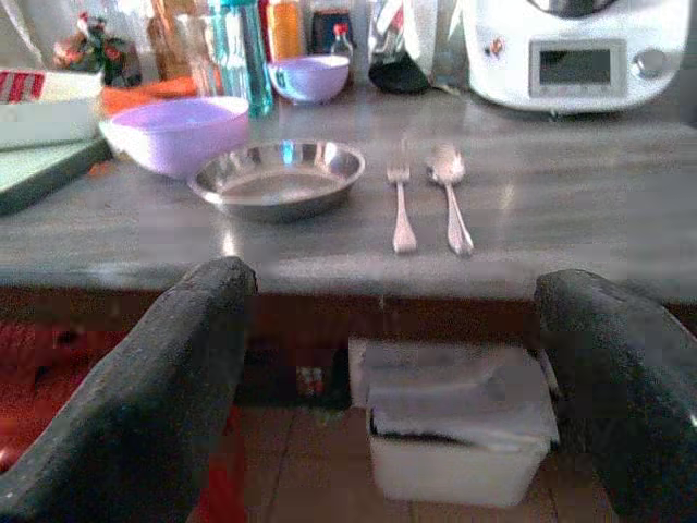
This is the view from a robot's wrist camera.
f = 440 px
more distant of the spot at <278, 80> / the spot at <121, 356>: The spot at <278, 80>.
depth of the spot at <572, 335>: 3.4 inches.
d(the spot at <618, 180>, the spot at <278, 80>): 20.6 inches.
